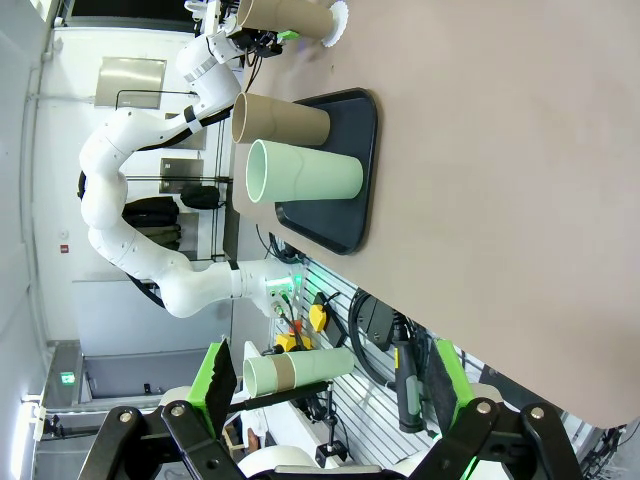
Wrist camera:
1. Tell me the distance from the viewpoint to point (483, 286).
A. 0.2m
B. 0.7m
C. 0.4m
C.
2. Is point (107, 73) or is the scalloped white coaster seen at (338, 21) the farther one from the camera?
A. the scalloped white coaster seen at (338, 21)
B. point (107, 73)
B.
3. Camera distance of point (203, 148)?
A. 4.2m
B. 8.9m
A.
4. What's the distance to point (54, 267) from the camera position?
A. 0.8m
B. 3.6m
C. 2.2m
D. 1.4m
B.
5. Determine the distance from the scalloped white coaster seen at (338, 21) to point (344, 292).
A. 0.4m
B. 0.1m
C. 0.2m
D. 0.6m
D.
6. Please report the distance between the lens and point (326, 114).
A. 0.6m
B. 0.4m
A.
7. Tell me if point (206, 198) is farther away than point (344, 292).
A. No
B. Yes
B.
